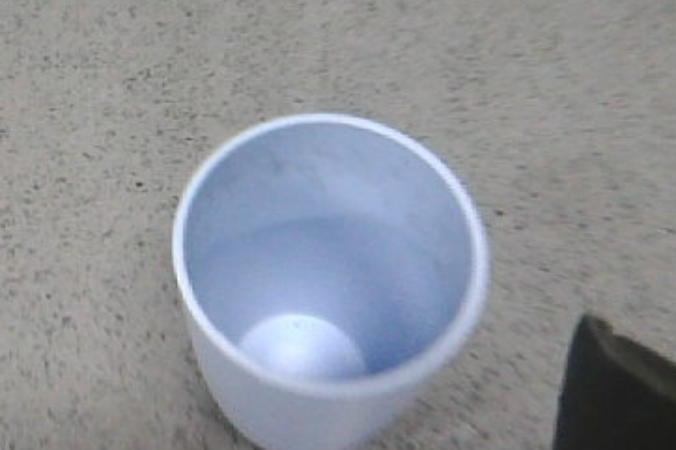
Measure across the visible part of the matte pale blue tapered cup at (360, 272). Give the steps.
Real size: about 7.6 cm
Edge pixels: (187, 316), (486, 241)
Size in the image = sqrt((486 - 187)^2 + (316 - 241)^2) = 308 px
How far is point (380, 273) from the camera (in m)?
0.29
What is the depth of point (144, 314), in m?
0.33
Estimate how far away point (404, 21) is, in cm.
41.1
